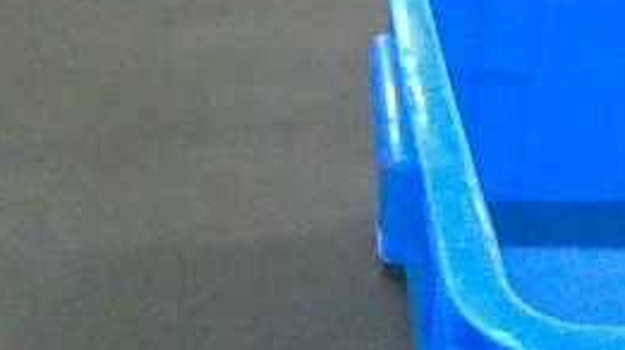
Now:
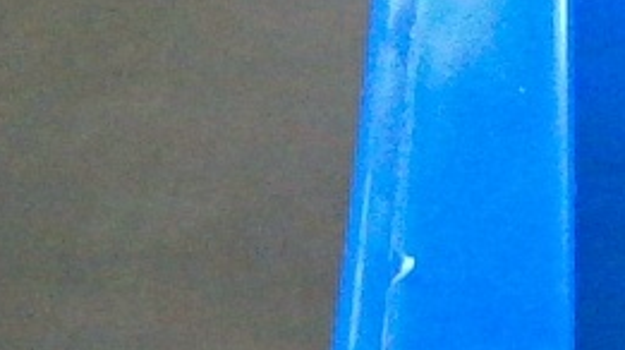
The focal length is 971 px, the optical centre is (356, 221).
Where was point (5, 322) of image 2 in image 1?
[148, 165]
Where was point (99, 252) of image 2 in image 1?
[219, 122]
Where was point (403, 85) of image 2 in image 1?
moved
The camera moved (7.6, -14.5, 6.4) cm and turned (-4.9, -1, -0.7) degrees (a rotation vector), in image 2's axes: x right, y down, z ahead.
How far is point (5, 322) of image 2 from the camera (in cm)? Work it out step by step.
Same point in image 1: (148, 165)
Lens distortion: small
Corrected for the turn = (148, 165) rotated by (4.9, 1, 0.7) degrees = (165, 79)
Parallax in y = 79 - 322 = -243 px
Pixels from centre = 79 - 221 = -142 px
Depth = (focal length × move down - pixels from centre × move ahead) / parallax = (971 × (-14.5) - (-142) × 6.4) / (-243) = (-14079.5 - (-908.8)) / (-243) = -13170.7 / (-243) = 54.2 cm
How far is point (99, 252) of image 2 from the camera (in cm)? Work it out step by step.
Same point in image 1: (219, 122)
Lens distortion: small
Corrected for the turn = (219, 122) rotated by (4.9, 1, 0.7) degrees = (236, 36)
Parallax in y = 36 - 252 = -216 px
Pixels from centre = 36 - 221 = -185 px
Depth = (focal length × move down - pixels from centre × move ahead) / parallax = (971 × (-14.5) - (-185) × 6.4) / (-216) = (-14079.5 - (-1184)) / (-216) = -12895.5 / (-216) = 59.7 cm
